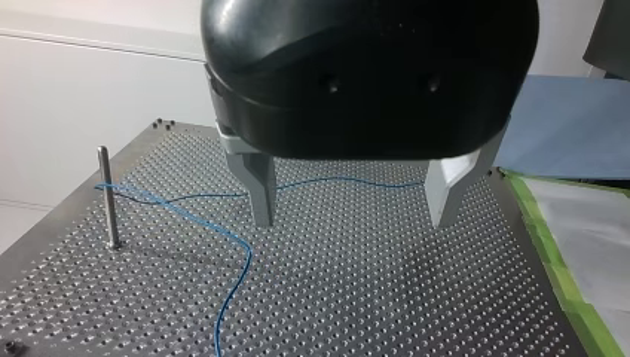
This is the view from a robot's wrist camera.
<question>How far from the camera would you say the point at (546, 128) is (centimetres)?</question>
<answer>120.0 cm.</answer>
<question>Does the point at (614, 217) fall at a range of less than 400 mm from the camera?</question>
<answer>No.</answer>
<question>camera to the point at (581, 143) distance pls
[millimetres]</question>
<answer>1149 mm.</answer>
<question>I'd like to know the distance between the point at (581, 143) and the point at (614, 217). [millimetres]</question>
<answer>297 mm.</answer>
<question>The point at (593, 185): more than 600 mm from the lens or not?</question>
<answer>Yes.</answer>
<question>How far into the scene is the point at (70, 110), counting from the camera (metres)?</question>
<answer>1.586 m.</answer>
